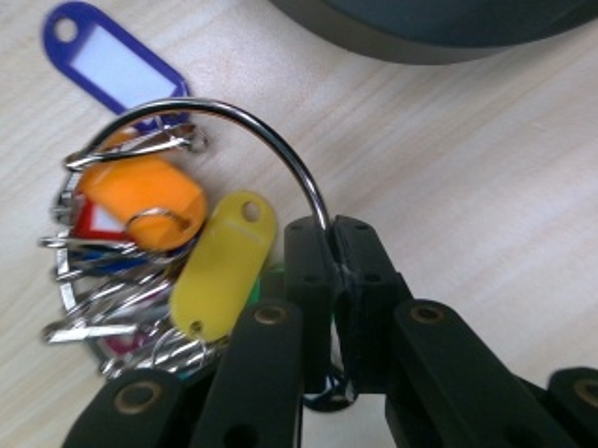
Tell me the distance between the camera and the orange tag at (139, 191). (in cm) Tell me briefly.
=> Somewhere near 11.0 centimeters.
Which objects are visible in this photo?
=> A large metal ring holding colourful plastic tags and metal clips, a black gripper, and part of a dark, curved object are visible on a pale surface.
Depth estimate for the yellow tag at (228, 260), please. (in cm) Answer in a sentence.
=> It's about 11.8 centimeters away.
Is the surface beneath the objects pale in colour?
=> Yes, it is pale.
Report the depth value at the surface at (21, 176). (in cm) Tell me briefly.
=> Roughly 12.3 centimeters.
whether the purple tag at (111, 60) is farther from the viewer than the surface at (14, 381)
=> no
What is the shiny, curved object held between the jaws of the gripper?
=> A large metal ring.
